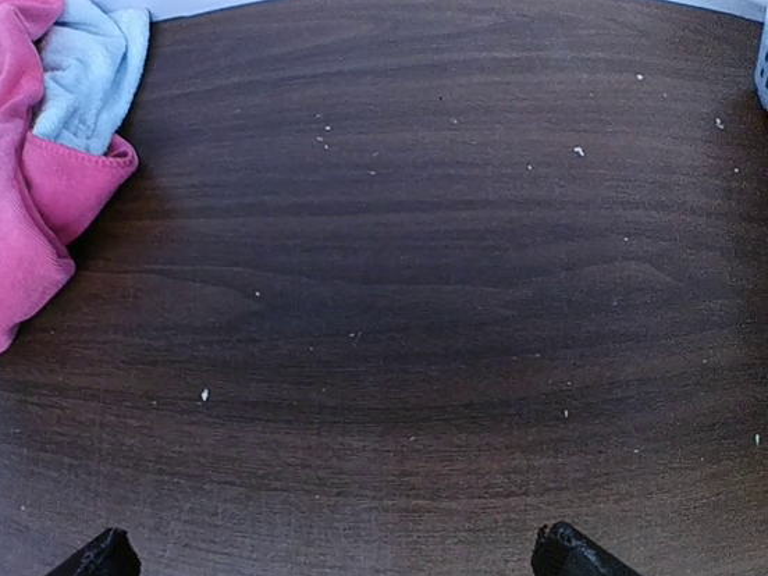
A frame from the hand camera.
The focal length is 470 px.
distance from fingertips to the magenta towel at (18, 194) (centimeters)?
21.2 cm
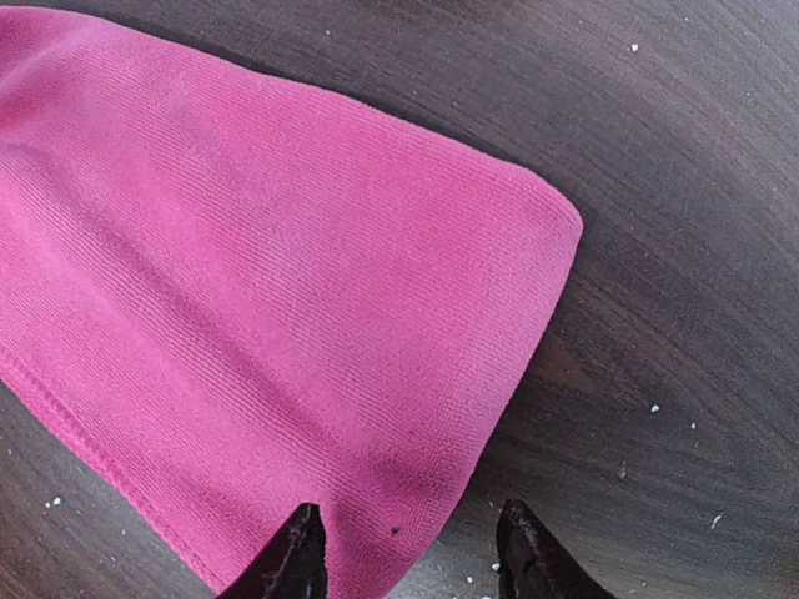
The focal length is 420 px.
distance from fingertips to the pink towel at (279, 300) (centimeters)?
6.8 cm
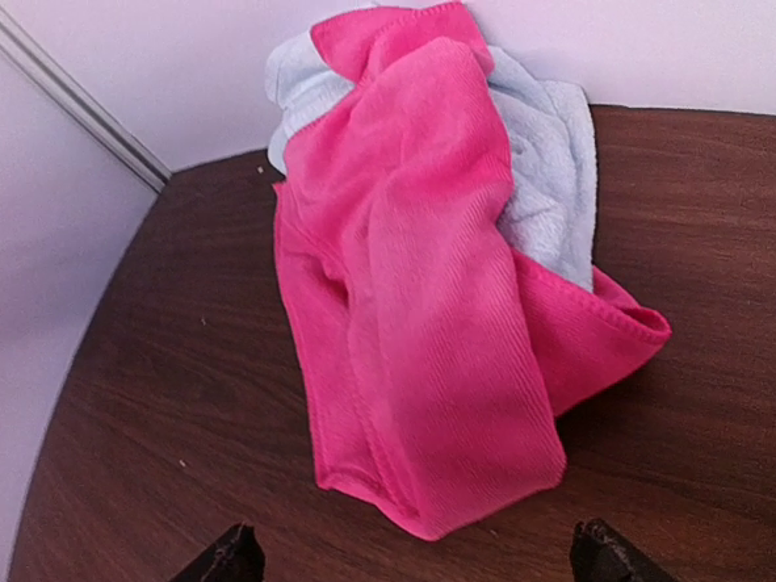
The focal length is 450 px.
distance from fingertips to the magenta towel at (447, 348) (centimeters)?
6.3 cm
